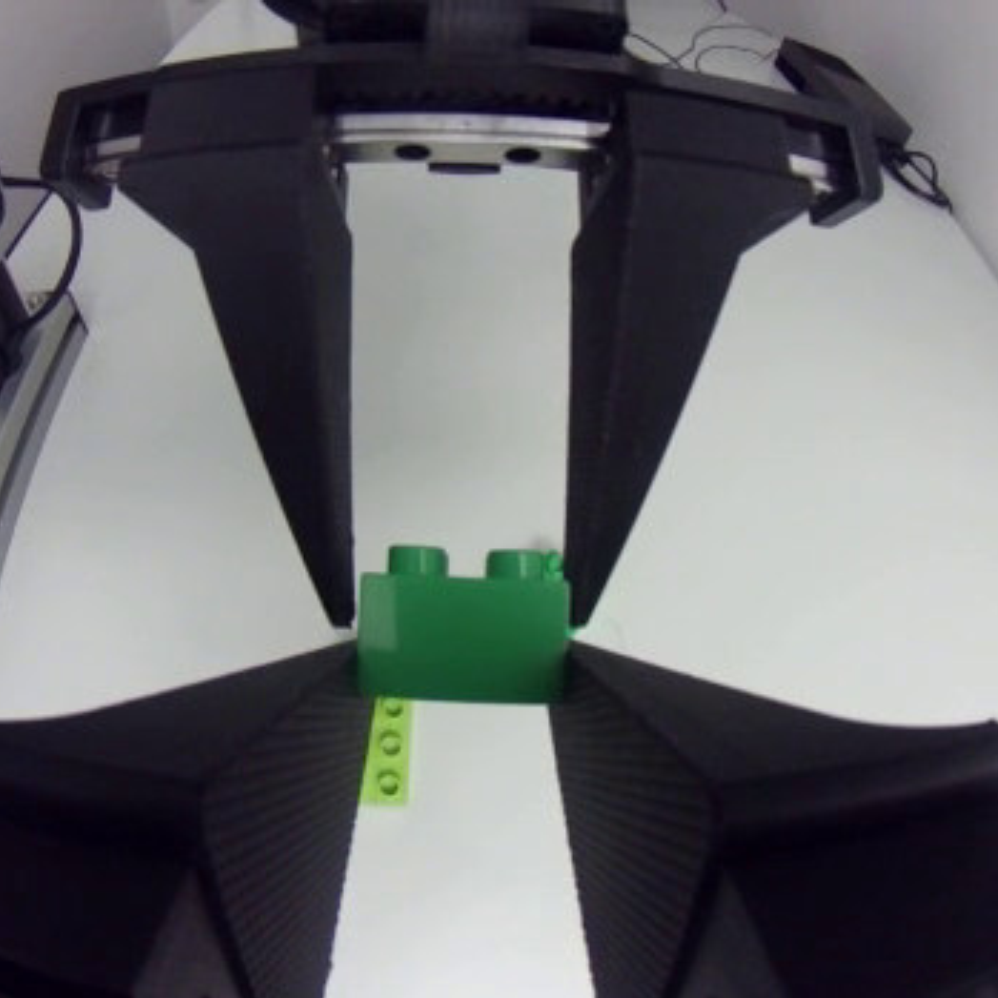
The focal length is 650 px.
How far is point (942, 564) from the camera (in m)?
0.338
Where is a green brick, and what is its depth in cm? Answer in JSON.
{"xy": [470, 630], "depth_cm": 9.5}
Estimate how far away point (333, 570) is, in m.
0.102
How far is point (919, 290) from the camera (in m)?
0.500
